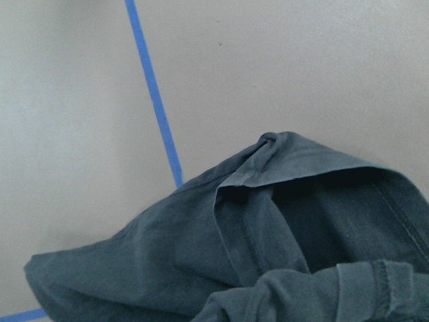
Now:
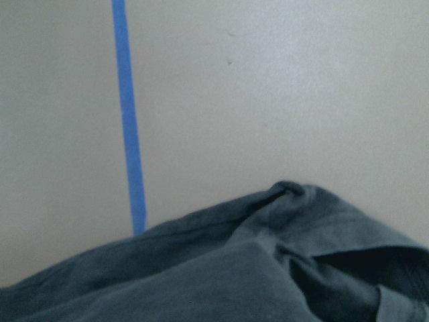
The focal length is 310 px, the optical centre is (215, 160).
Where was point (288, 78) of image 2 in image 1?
[265, 48]
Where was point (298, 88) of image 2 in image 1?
[274, 54]
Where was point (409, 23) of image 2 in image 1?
out of view
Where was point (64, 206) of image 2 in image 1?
[127, 180]
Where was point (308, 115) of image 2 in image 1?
[285, 74]
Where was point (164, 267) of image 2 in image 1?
[195, 210]
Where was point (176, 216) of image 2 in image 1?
[198, 173]
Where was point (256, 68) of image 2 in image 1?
[238, 47]
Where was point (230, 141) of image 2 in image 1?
[227, 111]
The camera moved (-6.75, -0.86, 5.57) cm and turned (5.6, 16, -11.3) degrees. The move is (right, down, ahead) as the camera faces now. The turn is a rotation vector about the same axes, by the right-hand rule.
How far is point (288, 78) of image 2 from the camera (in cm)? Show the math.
Match in image 1: (265, 48)
Lens distortion: small
Without the rotation = (265, 48) rotated by (-5.6, -16, 11.3) degrees = (195, 85)
Parallax in x = 195 - 288 = -93 px
Pixels from centre = 195 - 215 = -20 px
Depth = (focal length * move right - pixels from centre * move ahead) / parallax = (310 * (-6.75) - (-20) * 5.57) / (-93) = (-2092.5 - (-111.4)) / (-93) = -1981.1 / (-93) = 21.3 cm
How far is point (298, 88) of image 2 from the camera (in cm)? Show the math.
Match in image 1: (274, 54)
Lens distortion: small
Without the rotation = (274, 54) rotated by (-5.6, -16, 11.3) degrees = (203, 93)
Parallax in x = 203 - 298 = -95 px
Pixels from centre = 203 - 215 = -12 px
Depth = (focal length * move right - pixels from centre * move ahead) / parallax = (310 * (-6.75) - (-12) * 5.57) / (-95) = (-2092.5 - (-66.84)) / (-95) = -2025.66 / (-95) = 21.3 cm
